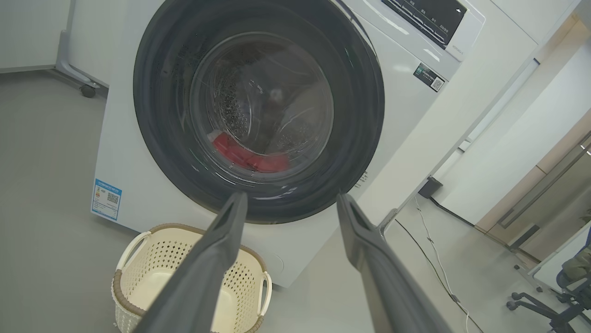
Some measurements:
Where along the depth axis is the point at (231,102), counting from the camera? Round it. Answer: 51 cm from the camera.
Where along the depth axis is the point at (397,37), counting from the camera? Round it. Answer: 41 cm from the camera.
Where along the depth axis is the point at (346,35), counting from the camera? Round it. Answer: 38 cm from the camera.
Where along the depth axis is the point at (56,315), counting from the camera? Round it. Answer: 40 cm from the camera.
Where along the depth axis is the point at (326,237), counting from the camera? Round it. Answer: 61 cm from the camera.
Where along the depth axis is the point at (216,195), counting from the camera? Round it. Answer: 49 cm from the camera.
